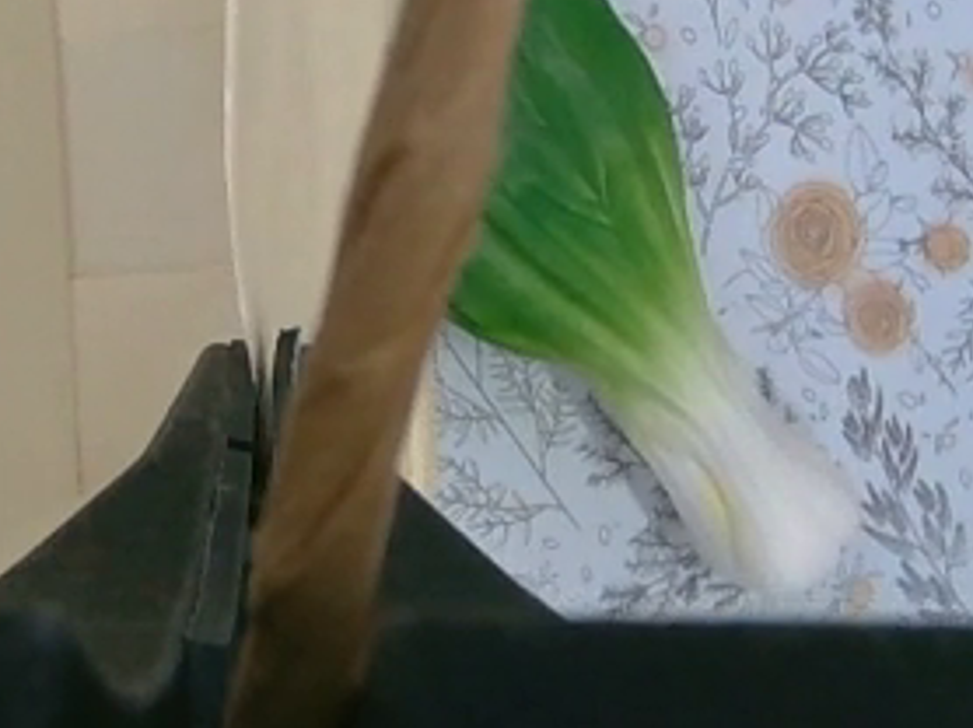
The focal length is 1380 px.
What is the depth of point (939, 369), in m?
0.521
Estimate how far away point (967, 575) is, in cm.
52.4
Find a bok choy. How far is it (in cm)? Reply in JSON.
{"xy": [579, 278], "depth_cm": 42.3}
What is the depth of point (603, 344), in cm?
43.1
